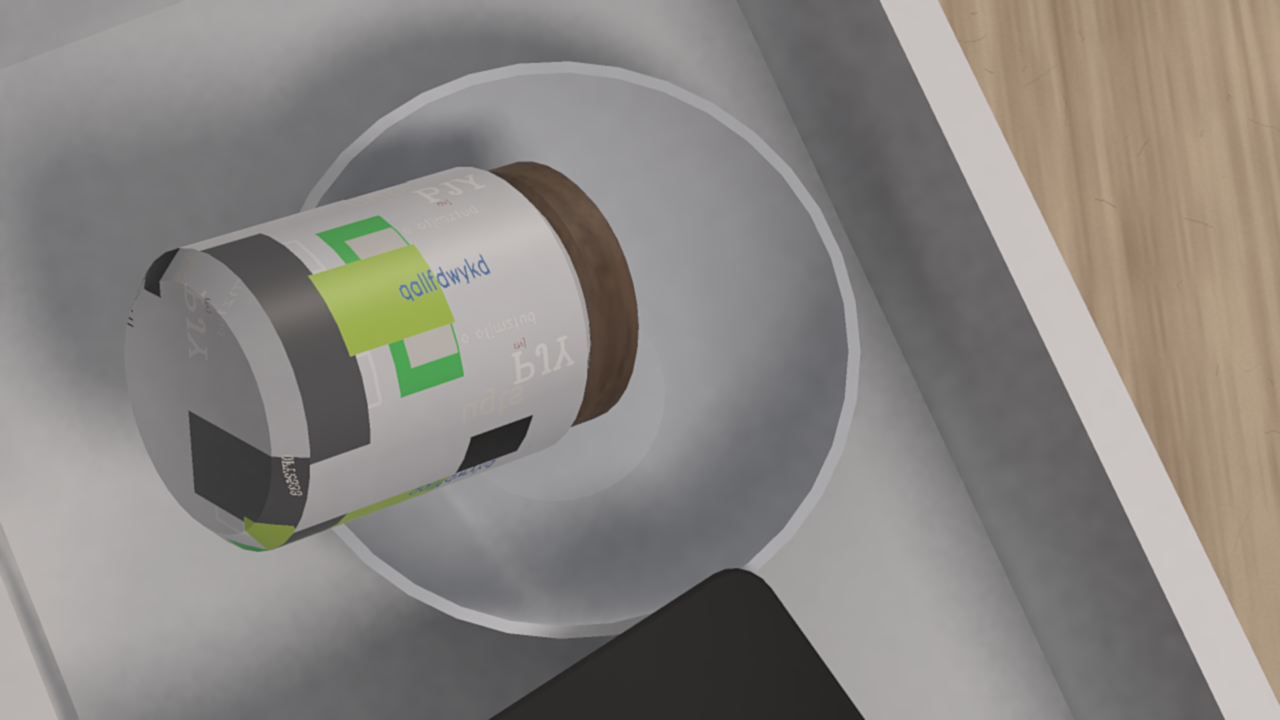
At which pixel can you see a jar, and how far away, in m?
(377,348), 0.672 m

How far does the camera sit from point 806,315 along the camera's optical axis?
77.3 cm

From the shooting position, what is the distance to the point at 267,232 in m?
0.69

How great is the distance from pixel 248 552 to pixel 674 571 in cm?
11.1

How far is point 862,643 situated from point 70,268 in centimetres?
22.9

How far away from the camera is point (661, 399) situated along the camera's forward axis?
2.613ft

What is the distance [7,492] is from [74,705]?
0.190ft

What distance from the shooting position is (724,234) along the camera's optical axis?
78.9cm

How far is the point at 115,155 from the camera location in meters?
0.81

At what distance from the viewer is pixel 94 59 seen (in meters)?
0.81

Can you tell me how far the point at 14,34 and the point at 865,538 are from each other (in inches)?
10.15

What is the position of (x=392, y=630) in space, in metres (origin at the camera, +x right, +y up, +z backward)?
(-0.064, -0.069, -0.779)

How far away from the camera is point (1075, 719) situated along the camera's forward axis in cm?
78.7

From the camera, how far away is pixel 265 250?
67.6cm

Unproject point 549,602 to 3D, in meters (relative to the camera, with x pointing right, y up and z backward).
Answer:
(-0.023, -0.060, -0.757)

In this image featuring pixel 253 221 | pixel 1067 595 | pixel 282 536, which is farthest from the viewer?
pixel 253 221

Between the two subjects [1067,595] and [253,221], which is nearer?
[1067,595]
